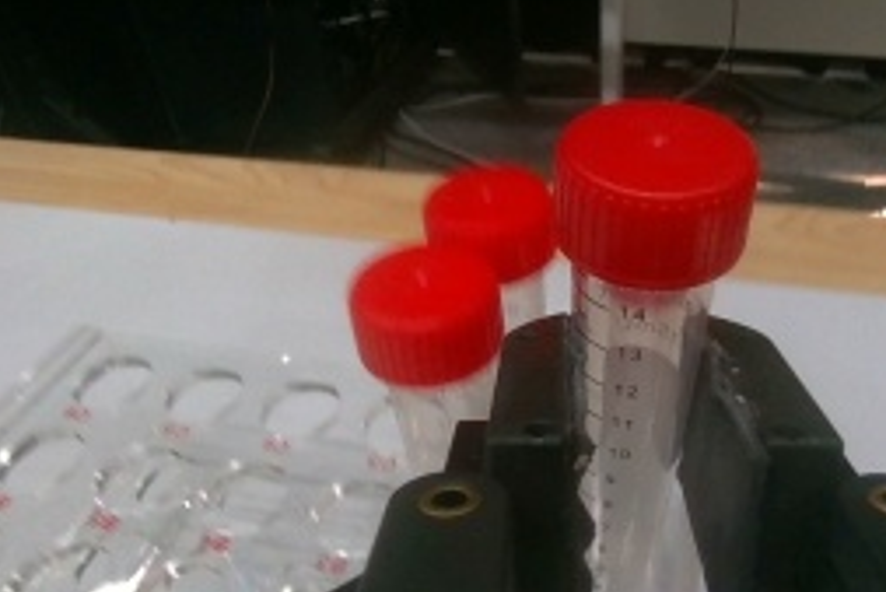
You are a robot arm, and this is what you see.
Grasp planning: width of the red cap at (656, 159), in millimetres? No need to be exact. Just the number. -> 16
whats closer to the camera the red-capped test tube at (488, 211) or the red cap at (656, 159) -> red cap
